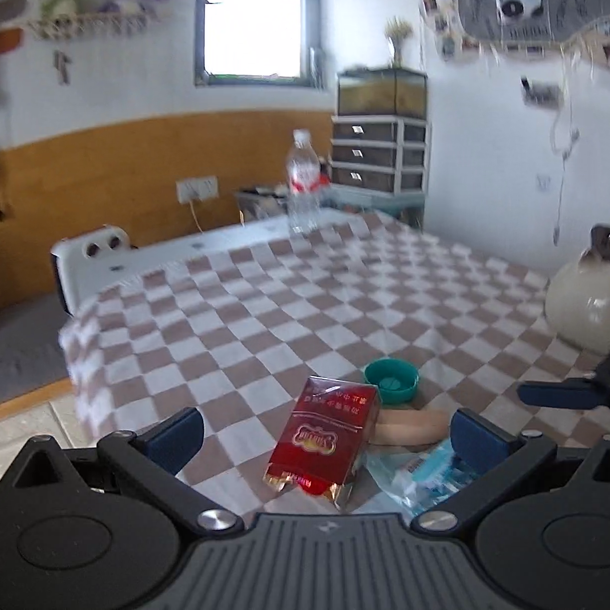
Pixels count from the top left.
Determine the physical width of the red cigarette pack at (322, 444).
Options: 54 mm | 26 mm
54 mm
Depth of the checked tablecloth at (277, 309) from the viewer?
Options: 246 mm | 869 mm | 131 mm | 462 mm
462 mm
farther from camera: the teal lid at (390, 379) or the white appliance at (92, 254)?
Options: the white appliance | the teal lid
the white appliance
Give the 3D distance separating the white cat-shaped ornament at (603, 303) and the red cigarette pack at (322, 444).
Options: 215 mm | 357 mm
357 mm
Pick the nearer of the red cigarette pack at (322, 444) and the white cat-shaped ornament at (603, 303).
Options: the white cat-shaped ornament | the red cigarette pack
the red cigarette pack
